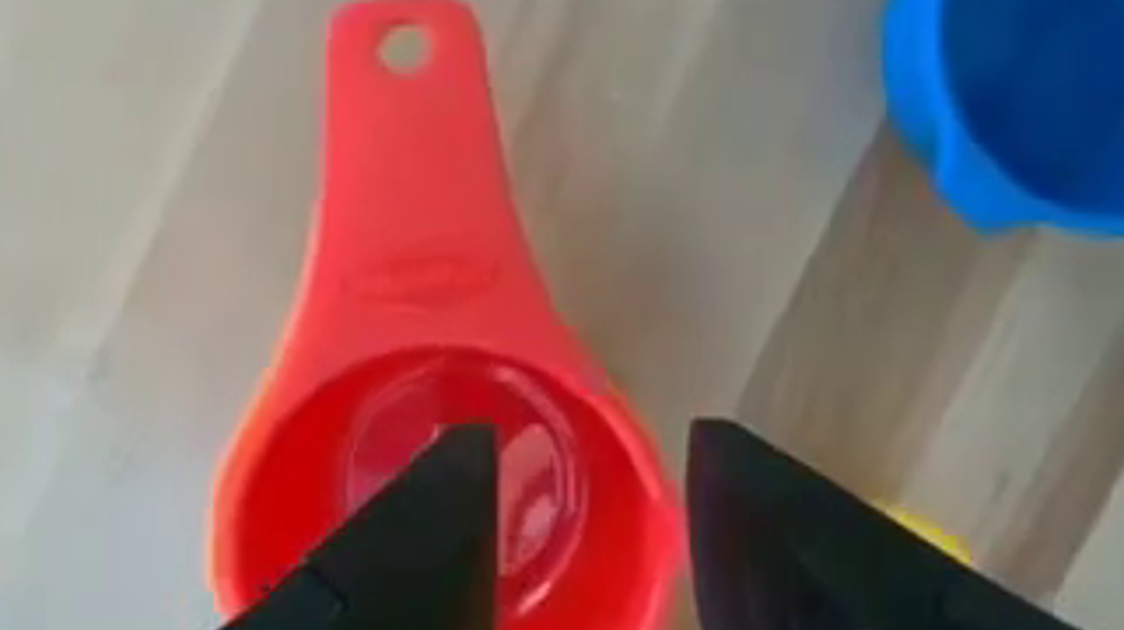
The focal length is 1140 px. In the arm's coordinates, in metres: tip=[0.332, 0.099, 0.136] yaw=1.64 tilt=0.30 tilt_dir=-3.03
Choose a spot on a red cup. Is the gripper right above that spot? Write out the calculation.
Red cup: pixel (428, 344)
Spot straight below the gripper: (568, 365)
Offset right in the picture ≈ -0.025 m
Offset up in the picture ≈ 0.004 m
Picture right, in the arm's axes = (cos(yaw), sin(yaw)) = (cos(1.64), sin(1.64)) = (-0.069, 0.998)
Picture up, in the arm's axes = (-sin(yaw), cos(yaw)) = (-0.998, -0.069)
Move = offset right × picture right + offset up × picture up = -0.025 × (-0.069, 0.998) + 0.004 × (-0.998, -0.069) = (-0.002, -0.025) m
New position = tip + move = (0.332, 0.099) + (-0.002, -0.025) = (0.330, 0.074) m
Length of the move = √((-0.002)² + (-0.025)²) = 0.025 m
Lined up (within 0.02 m)? 0.025 ≥ 0.02, so no
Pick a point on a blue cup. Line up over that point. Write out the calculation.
Blue cup: pixel (1118, 12)
Spot straight below the gripper: (568, 365)
Offset right in the picture ≈ 0.122 m
Offset up in the picture ≈ 0.072 m
Picture right, in the arm's axes = (cos(yaw), sin(yaw)) = (cos(1.64), sin(1.64)) = (-0.069, 0.998)
Picture up, in the arm's axes = (-sin(yaw), cos(yaw)) = (-0.998, -0.069)
Move = offset right × picture right + offset up × picture up = 0.122 × (-0.069, 0.998) + 0.072 × (-0.998, -0.069) = (-0.080, 0.117) m
New position = tip + move = (0.332, 0.099) + (-0.080, 0.117) = (0.252, 0.216) m
Length of the move = √((-0.080)² + 0.117²) = 0.142 m
Lined up to begin with (within 0.02 m)? 0.142 ≥ 0.02, so no
